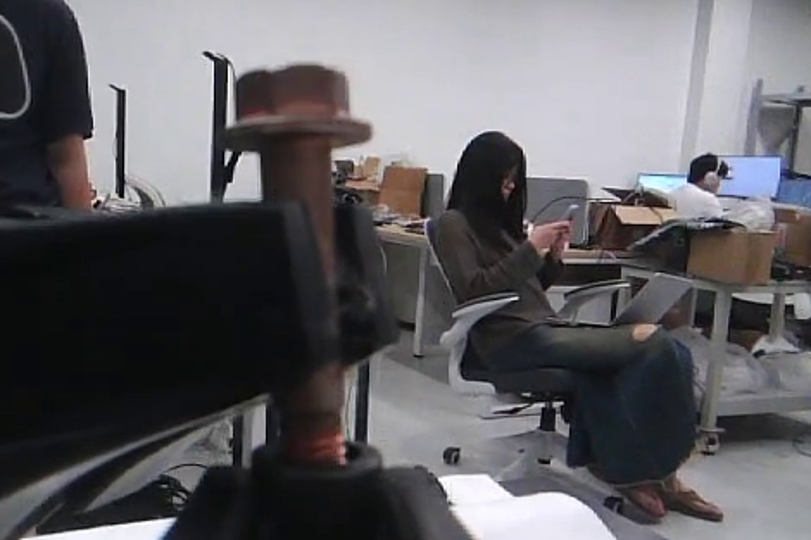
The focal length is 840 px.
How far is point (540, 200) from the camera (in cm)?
352.2
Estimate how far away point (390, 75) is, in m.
4.296
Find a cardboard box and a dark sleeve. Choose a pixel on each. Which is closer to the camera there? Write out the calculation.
Cardboard box: pixel (737, 257), depth ≈ 303.7 cm
Dark sleeve: pixel (66, 94), depth ≈ 155.8 cm
Compare the depths: 155.8 < 303.7
Closer to the camera: dark sleeve
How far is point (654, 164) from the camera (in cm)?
483.4
